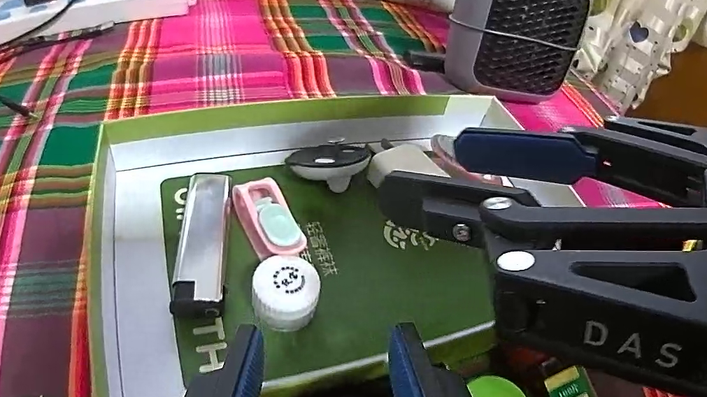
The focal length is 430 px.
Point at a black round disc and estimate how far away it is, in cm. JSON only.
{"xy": [328, 163], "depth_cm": 21.4}
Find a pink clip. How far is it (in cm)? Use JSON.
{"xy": [268, 220], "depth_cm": 18.3}
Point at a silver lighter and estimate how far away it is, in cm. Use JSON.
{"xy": [202, 243], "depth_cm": 18.4}
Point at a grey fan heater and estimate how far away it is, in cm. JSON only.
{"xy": [524, 23], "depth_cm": 27.1}
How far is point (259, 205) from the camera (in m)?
0.193
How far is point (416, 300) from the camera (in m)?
0.194
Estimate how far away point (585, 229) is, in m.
0.085
